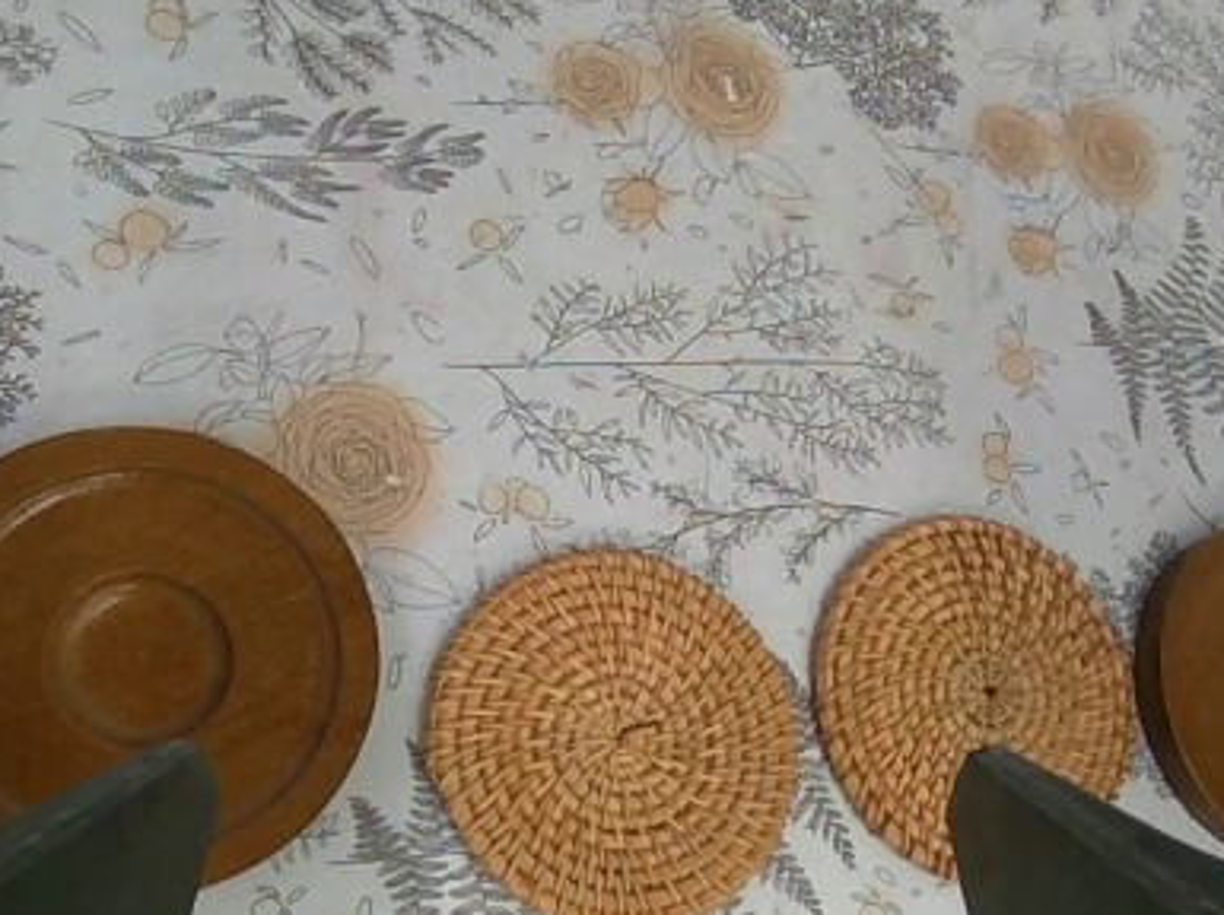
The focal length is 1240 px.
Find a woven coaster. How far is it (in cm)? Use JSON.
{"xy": [612, 710], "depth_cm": 31.7}
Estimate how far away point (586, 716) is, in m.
0.314
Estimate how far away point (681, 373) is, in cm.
35.1
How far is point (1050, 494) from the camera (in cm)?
38.5
